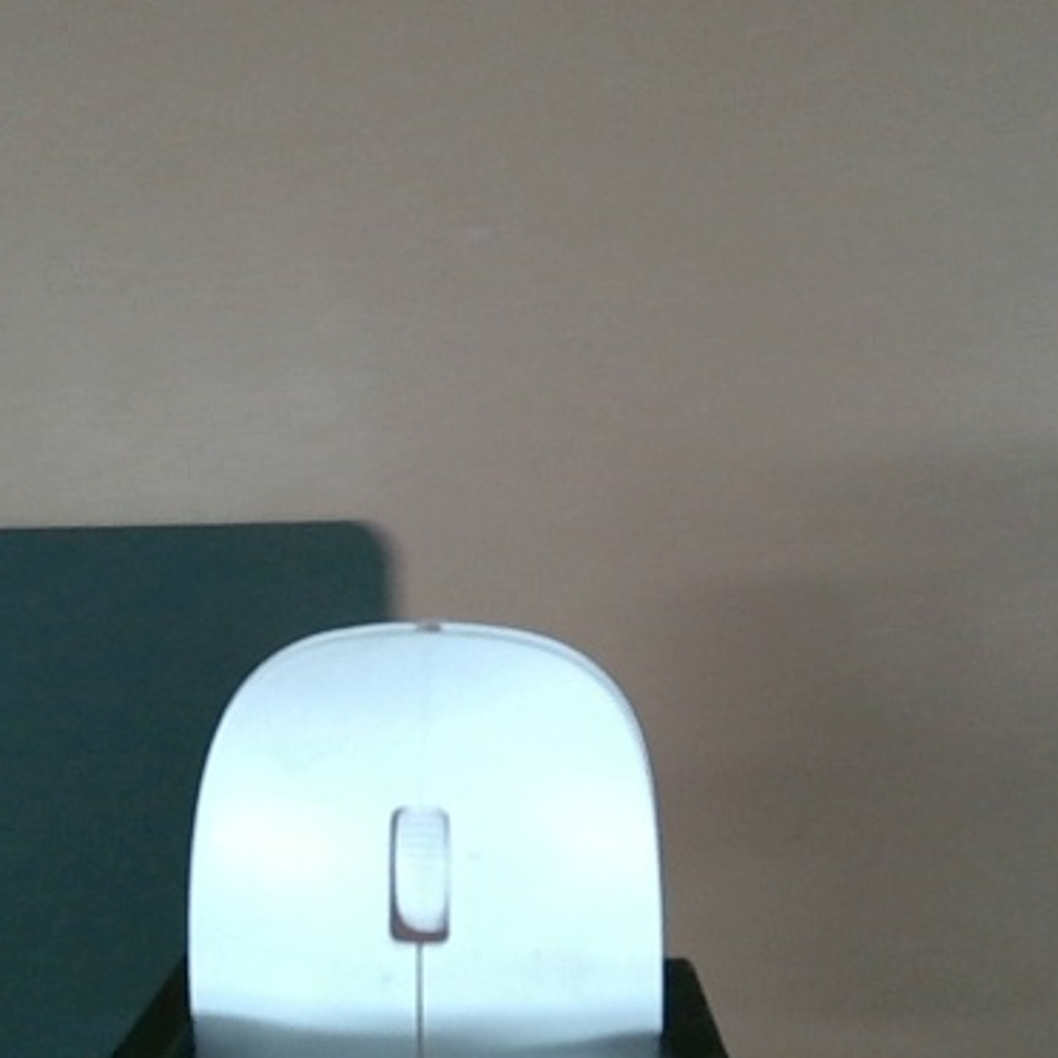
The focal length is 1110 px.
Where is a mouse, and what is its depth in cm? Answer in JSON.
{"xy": [428, 951], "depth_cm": 12.4}
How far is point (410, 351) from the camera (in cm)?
28.0
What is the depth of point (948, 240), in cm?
26.1
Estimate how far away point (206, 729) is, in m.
0.30
